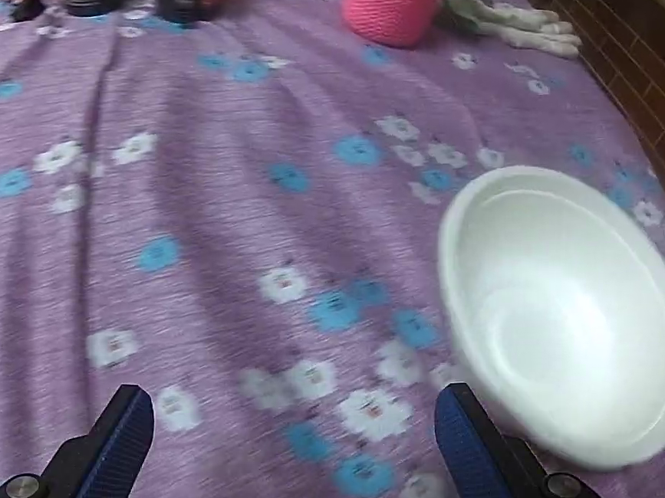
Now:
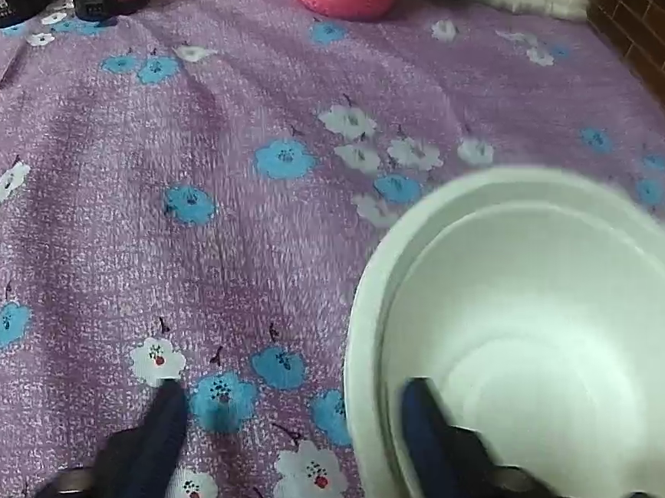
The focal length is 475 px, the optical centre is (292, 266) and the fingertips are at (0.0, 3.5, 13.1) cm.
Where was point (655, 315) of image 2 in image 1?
[623, 277]
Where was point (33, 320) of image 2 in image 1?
[182, 251]
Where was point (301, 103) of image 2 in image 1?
[362, 110]
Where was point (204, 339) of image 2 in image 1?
[321, 268]
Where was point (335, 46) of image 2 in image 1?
[384, 67]
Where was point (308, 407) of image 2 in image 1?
[391, 319]
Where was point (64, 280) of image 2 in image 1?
[198, 224]
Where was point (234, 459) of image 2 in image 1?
[348, 348]
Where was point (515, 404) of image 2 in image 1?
[525, 332]
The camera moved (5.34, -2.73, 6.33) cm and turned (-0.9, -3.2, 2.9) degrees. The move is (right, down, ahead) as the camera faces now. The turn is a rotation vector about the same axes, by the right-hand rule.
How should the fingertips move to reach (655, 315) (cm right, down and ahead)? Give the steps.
Match in image 1: (623, 277)
Lens distortion: too large to triangulate
Depth by eye ≈ 13.9 cm
Right of the camera ≈ 13.6 cm
Down from the camera ≈ 1.8 cm
From the fingertips = (right, down, depth) − fingertips = (13.6, 1.8, 13.9) − (0.0, 3.5, 13.1) = (13.6, -1.7, 0.8) cm
Would closing now pinch that exact spot? no
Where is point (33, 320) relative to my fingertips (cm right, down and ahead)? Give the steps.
Match in image 1: (182, 251)
Lens distortion: too large to triangulate
Depth by eye ≈ 15.4 cm
Right of the camera ≈ -9.5 cm
Down from the camera ≈ 2.0 cm
From the fingertips = (right, down, depth) − fingertips = (-9.5, 2.0, 15.4) − (0.0, 3.5, 13.1) = (-9.5, -1.5, 2.3) cm
Would closing now pinch that exact spot? no
